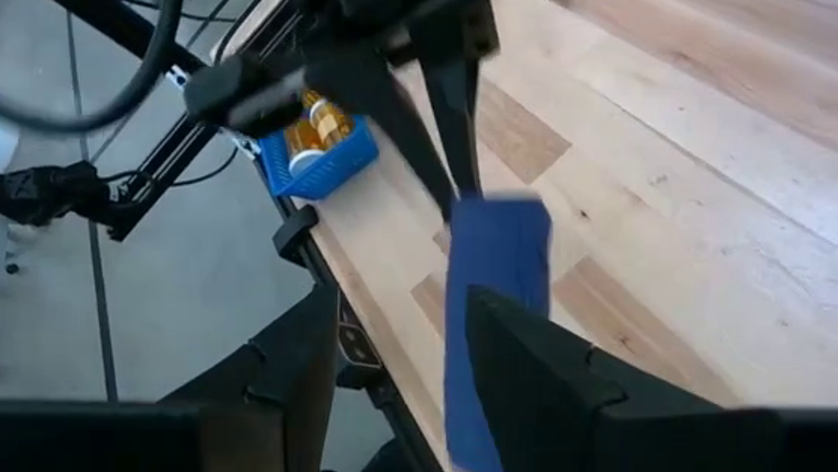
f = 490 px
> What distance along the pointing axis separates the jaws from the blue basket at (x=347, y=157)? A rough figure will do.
38 centimetres
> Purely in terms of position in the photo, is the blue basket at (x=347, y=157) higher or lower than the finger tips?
higher
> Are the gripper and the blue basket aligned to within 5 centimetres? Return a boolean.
false
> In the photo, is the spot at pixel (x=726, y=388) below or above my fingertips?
below
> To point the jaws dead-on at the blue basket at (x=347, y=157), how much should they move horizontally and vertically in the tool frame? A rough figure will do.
left 2 centimetres; down 6 centimetres
